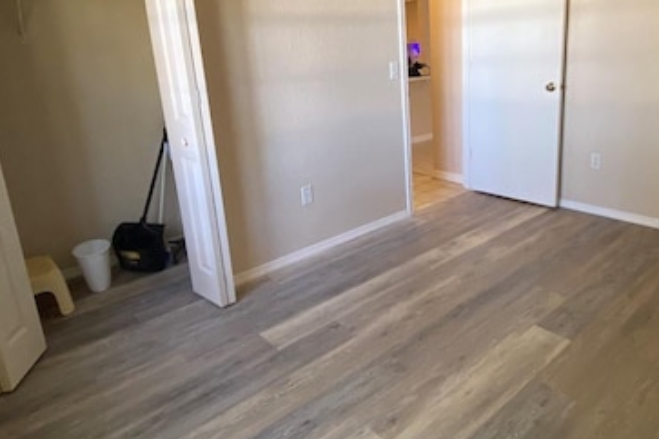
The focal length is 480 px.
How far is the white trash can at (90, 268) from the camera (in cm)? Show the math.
Endpoints: (93, 238), (93, 292)
Actual size ≈ 29.9 cm
Size in pixels = 292 - 238 = 54 px
Depth = focal length · actual size / size in pixels = 480 · 29.9 / 54 = 265.8 cm
